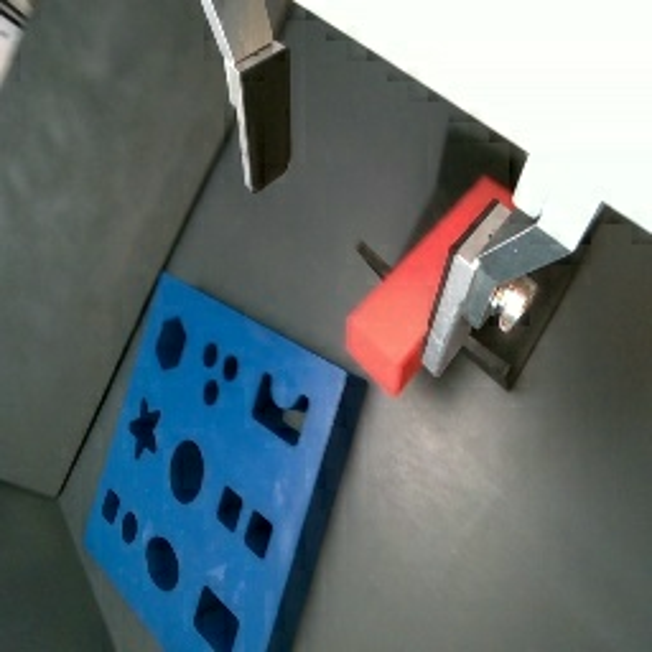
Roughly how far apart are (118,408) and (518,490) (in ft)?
1.456

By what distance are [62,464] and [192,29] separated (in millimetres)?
430

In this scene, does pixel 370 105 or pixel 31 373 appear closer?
pixel 370 105

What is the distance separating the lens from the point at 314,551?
1.106 feet

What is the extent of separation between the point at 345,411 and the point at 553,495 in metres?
0.155

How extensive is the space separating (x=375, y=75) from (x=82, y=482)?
501 millimetres

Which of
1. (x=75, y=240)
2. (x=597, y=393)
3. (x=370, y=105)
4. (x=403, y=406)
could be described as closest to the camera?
(x=597, y=393)

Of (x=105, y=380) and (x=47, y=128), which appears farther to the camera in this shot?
(x=105, y=380)

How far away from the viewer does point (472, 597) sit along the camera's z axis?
0.951 feet

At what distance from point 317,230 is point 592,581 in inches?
11.92

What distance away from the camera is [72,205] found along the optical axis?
44.6 centimetres

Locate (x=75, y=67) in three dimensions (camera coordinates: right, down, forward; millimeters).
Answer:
(-257, -207, 417)

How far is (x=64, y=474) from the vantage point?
0.511 meters

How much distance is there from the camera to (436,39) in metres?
0.073

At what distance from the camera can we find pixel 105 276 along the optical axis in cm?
47.1

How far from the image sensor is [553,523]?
274 mm

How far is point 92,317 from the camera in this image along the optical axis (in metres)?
0.478

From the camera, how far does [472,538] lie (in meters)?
0.296

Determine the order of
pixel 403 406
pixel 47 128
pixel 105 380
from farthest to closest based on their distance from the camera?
pixel 105 380 → pixel 47 128 → pixel 403 406

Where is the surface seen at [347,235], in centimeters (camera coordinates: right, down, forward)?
(2.8, -6.7, 38.2)

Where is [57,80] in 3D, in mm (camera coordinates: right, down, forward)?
(-275, -197, 416)

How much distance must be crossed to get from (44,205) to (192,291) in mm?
200

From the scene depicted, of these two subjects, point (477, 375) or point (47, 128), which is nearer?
point (477, 375)
